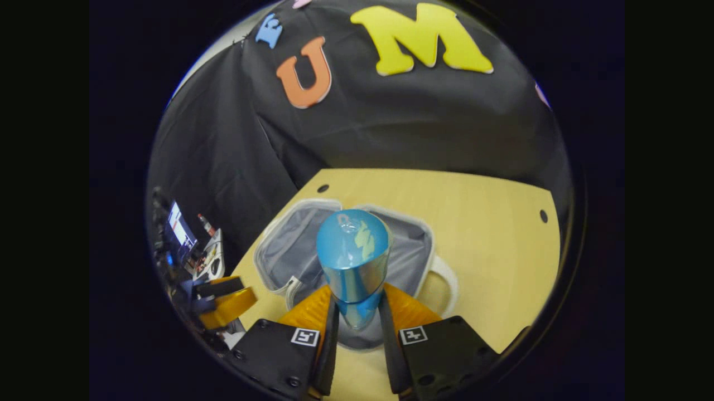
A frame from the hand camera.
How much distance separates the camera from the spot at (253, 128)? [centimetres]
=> About 61.0 centimetres.
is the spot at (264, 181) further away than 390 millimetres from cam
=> Yes.
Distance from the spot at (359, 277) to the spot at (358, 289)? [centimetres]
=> About 1.3 centimetres.
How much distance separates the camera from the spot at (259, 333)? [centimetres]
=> About 6.3 centimetres.
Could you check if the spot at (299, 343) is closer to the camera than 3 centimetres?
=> No.
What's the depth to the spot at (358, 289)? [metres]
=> About 0.084 metres.
